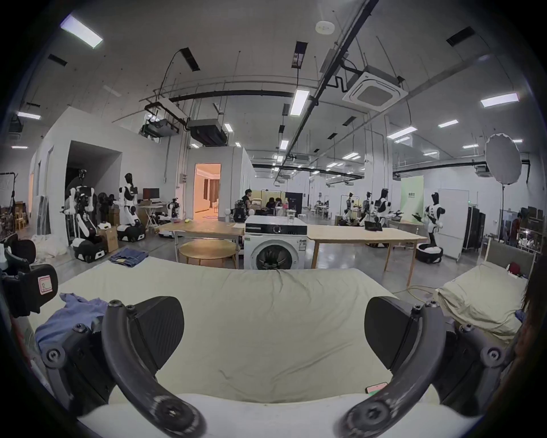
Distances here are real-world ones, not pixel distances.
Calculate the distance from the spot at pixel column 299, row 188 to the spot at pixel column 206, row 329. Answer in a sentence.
distance from the spot at pixel column 299, row 188 to the spot at pixel column 206, row 329 is roughly 775 cm
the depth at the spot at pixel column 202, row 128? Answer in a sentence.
From the lens, the spot at pixel column 202, row 128 is about 456 cm away.
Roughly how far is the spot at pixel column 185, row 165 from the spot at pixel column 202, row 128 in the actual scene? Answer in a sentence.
The actual distance between the spot at pixel column 185, row 165 and the spot at pixel column 202, row 128 is close to 193 cm.
